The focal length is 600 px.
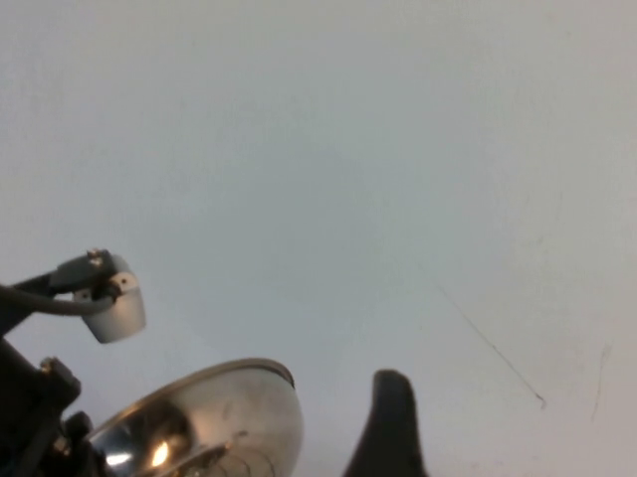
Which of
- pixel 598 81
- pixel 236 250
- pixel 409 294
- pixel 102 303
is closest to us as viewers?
pixel 102 303

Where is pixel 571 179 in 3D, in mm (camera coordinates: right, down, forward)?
(175, -50, 417)

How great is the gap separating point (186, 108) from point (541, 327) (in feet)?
1.243

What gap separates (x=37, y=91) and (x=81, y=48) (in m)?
0.096

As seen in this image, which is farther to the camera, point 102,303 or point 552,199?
point 552,199

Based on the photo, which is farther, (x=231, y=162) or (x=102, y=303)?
(x=231, y=162)

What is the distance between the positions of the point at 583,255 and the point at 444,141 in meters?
0.129

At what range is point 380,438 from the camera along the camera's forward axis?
0.090 meters

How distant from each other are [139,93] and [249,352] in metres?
0.286

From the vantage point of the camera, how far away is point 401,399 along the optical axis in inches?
3.94

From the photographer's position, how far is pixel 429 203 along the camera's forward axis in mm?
477

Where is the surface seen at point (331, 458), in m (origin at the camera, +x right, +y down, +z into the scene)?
(0.015, 0.200, 0.585)

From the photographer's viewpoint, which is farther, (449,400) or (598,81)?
(449,400)

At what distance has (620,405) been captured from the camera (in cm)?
43.0

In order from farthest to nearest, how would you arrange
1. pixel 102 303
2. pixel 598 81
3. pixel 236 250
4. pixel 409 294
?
pixel 236 250 → pixel 409 294 → pixel 598 81 → pixel 102 303

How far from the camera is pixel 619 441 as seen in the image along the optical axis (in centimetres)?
43.6

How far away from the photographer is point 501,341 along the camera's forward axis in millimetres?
469

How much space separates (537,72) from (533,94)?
0.050ft

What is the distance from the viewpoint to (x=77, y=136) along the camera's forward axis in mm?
684

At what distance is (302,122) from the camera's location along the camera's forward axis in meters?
0.524

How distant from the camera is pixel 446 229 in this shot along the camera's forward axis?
0.474 m

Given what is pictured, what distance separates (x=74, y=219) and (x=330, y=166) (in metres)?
0.364

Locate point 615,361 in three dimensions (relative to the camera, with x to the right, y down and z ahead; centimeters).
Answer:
(20.9, 7.7, 42.6)
